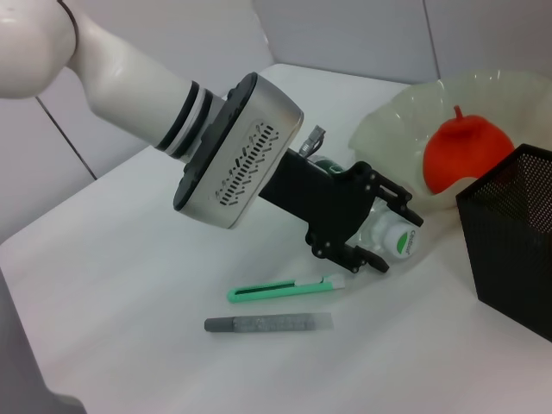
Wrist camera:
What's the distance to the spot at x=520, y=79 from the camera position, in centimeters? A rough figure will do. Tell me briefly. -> The distance from the camera to the spot at x=520, y=79 is 57 cm.
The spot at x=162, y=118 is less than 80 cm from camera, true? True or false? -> True.
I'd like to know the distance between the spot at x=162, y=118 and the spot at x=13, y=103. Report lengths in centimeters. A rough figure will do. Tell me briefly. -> Taking depth into account, the spot at x=162, y=118 and the spot at x=13, y=103 are 57 cm apart.
